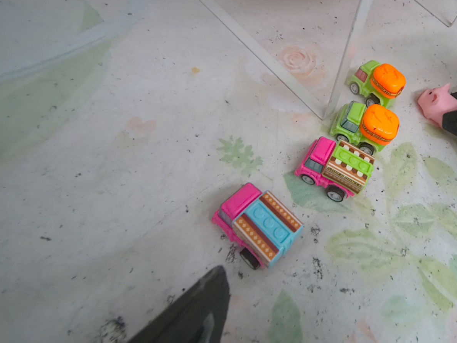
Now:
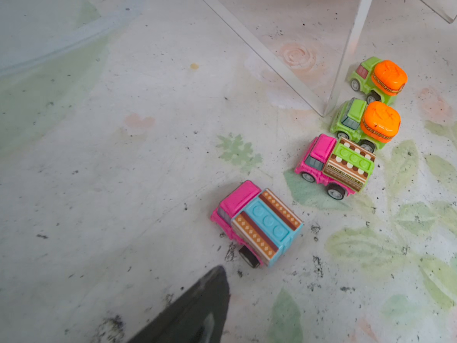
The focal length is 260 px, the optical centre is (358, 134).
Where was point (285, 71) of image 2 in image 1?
[285, 75]
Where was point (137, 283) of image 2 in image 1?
[139, 285]
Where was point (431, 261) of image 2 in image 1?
[430, 262]
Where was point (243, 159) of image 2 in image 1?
[244, 162]
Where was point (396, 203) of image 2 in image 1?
[395, 205]
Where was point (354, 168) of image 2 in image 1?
[353, 171]
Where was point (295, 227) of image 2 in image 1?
[295, 229]
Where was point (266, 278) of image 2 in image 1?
[266, 280]
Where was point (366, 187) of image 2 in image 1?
[365, 189]
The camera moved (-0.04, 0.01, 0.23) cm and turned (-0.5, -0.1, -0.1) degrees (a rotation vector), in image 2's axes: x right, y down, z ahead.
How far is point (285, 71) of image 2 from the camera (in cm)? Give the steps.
Match in image 1: (285, 75)
Lens distortion: small
Corrected for the turn = (285, 75) rotated by (0.5, 0.1, 0.1) degrees = (285, 73)
Disparity in y = 73 - 71 = 2 px, too small to triangulate
Estimated depth ≈ 23.9 cm
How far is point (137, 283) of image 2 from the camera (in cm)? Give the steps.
Match in image 1: (139, 285)
Lens distortion: small, but non-square pixels can throw off triangulation
Estimated depth ≈ 13.3 cm
